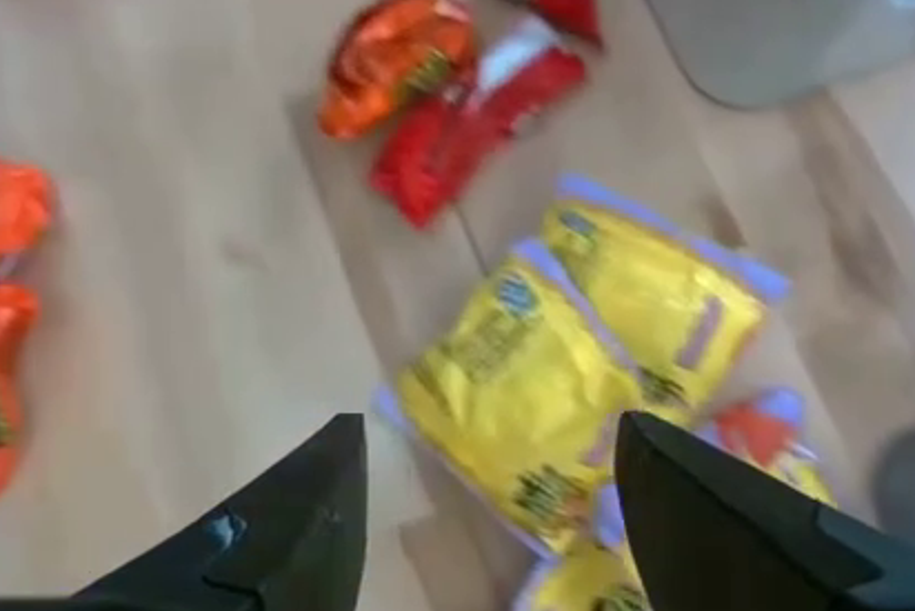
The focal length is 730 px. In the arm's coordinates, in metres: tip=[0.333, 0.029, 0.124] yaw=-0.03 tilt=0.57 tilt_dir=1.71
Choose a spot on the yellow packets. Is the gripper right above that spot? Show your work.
Yellow packets: pixel (591, 356)
Where the gripper would land: (519, 465)
Error right in the picture ≈ 0.023 m
Error up in the picture ≈ 0.033 m
Picture right, in the arm's axes = (cos(yaw), sin(yaw)) = (cos(-0.03), sin(-0.03)) = (1.000, -0.030)
Picture up, in the arm's axes = (-sin(yaw), cos(yaw)) = (0.030, 1.000)
Move = error right · picture right + error up · picture up = 0.023 · (1.000, -0.030) + 0.033 · (0.030, 1.000) = (0.024, 0.032) m
Target = tip + move = (0.333, 0.029) + (0.024, 0.032) = (0.357, 0.061) m
Length of the move = √(0.024² + 0.032²) = 0.040 m
Lined up (within 0.02 m)? 0.040 ≥ 0.02, so no
